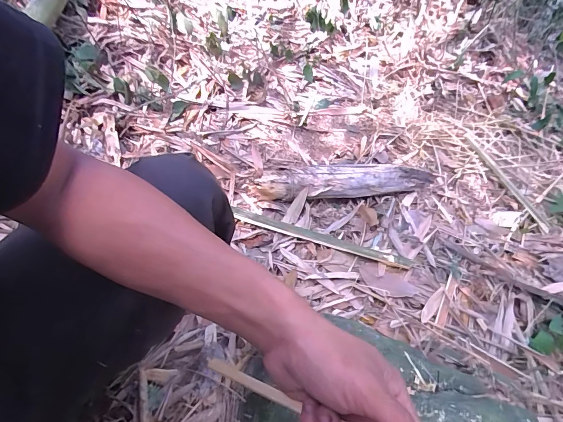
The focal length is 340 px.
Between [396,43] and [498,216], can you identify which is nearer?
[498,216]

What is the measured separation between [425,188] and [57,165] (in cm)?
96.6

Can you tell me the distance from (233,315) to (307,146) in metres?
0.909

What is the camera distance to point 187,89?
4.014ft

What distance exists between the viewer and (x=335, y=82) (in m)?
1.326

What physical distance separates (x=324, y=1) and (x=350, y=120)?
66.0 centimetres

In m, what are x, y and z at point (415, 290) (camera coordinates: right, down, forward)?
(0.323, 0.190, 0.789)

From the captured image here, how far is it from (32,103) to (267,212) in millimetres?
692

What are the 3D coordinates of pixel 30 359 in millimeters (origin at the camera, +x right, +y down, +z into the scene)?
(-230, 138, 334)

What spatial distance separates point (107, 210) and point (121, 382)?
0.420m

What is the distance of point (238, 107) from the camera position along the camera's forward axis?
3.860ft

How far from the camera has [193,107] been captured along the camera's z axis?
1.162m

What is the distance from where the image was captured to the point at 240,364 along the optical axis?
1.865ft

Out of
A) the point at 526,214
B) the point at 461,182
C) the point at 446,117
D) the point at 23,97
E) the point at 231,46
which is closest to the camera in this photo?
the point at 23,97

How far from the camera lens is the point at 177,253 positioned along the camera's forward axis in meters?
0.278

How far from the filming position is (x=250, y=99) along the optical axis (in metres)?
1.199

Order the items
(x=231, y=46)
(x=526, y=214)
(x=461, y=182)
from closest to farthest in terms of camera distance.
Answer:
(x=526, y=214) < (x=461, y=182) < (x=231, y=46)

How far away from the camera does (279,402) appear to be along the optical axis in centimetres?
26.3

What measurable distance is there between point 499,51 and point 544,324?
1.161 m

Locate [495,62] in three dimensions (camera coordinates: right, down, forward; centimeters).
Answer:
(91.1, -63.1, 136.9)

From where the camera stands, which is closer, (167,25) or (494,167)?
(494,167)

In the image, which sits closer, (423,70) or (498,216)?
(498,216)

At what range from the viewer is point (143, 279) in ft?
0.944
